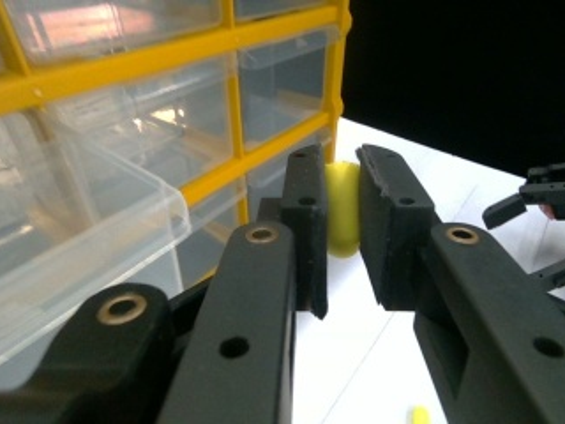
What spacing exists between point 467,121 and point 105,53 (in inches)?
41.06

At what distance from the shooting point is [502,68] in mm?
924

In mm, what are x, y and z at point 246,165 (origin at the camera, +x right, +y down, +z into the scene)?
(-28, -37, 308)

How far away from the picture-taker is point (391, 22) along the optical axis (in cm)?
103.6

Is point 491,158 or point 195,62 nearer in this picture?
point 195,62

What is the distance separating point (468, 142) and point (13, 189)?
3.616 ft

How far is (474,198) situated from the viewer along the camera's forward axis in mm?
473

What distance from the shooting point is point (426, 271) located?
0.260 feet

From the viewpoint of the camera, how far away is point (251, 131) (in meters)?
0.31

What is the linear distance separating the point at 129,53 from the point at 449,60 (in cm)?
100.0

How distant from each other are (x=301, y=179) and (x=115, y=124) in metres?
0.15

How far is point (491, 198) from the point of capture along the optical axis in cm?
47.3

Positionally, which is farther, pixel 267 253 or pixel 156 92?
pixel 156 92

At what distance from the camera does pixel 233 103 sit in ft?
0.91

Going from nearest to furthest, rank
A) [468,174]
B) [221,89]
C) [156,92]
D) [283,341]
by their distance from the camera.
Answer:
[283,341] < [156,92] < [221,89] < [468,174]

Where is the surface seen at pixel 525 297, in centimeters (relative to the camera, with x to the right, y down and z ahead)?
(3.9, 1.4, 5.8)

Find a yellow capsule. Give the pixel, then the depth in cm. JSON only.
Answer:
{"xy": [343, 207], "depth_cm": 10.5}

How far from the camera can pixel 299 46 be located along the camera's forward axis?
0.963 feet
